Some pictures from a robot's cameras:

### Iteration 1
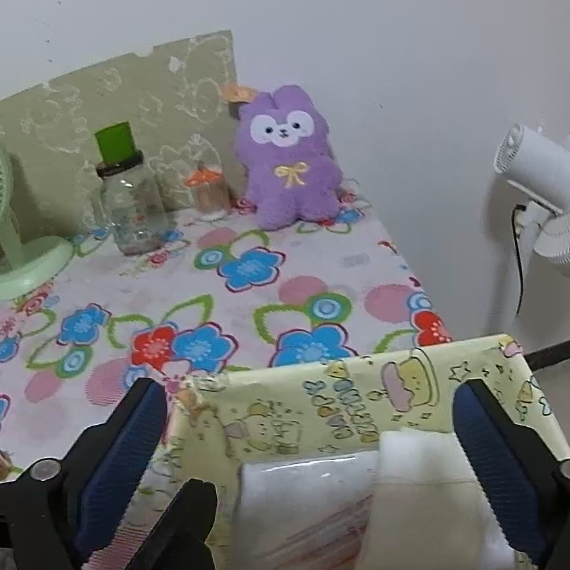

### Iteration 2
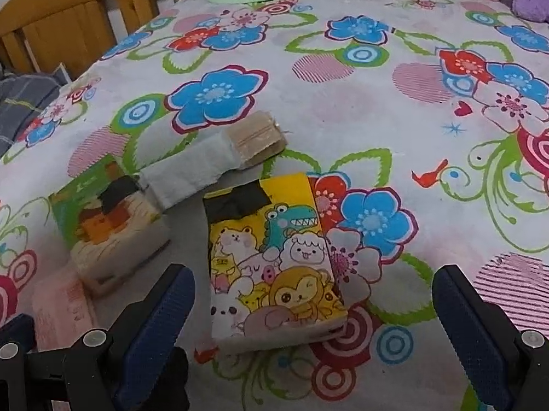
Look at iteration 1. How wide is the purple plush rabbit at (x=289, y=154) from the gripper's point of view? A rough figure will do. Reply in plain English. About 130 mm, judging by the image.
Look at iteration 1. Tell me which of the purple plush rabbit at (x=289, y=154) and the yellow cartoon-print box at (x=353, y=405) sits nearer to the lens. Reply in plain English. The yellow cartoon-print box is the nearer one.
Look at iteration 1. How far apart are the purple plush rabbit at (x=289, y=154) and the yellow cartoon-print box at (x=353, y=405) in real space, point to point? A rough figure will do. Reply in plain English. ~400 mm
